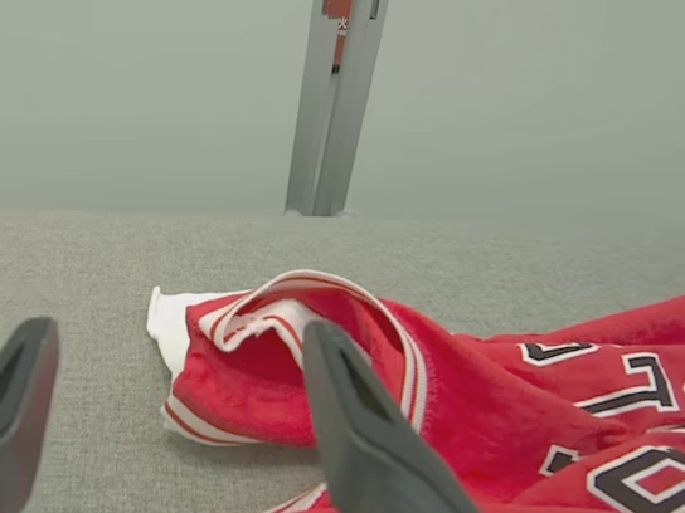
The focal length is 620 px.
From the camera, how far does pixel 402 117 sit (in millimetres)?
780

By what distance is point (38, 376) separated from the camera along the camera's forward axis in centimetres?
8.0

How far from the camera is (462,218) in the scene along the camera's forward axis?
34.17 inches

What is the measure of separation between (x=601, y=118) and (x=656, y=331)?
0.586 meters

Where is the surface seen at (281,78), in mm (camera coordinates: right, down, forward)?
(-70, -201, 717)

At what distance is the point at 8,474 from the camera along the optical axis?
0.069m

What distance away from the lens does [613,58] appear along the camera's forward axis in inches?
32.05

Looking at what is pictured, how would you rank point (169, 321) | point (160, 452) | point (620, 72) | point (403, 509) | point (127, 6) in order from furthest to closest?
point (620, 72)
point (127, 6)
point (169, 321)
point (160, 452)
point (403, 509)

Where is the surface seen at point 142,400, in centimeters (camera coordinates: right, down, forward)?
(-8.5, 6.3, 25.3)

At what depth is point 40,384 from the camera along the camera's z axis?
0.266 feet

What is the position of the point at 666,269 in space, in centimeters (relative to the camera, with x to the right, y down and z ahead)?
(20.6, 1.1, 47.2)

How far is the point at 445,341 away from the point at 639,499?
0.254 ft

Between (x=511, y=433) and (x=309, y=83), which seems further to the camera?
(x=309, y=83)

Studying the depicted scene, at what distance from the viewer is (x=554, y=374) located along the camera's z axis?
274mm

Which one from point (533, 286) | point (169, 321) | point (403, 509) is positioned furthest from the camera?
point (533, 286)

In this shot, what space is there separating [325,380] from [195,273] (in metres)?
0.276

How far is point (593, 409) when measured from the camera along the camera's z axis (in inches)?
10.73

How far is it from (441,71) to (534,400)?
1.897 ft

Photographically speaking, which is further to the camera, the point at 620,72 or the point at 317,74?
the point at 620,72

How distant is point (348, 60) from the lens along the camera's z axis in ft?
2.397

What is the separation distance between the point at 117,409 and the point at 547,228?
373 millimetres

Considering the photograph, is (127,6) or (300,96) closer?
(127,6)
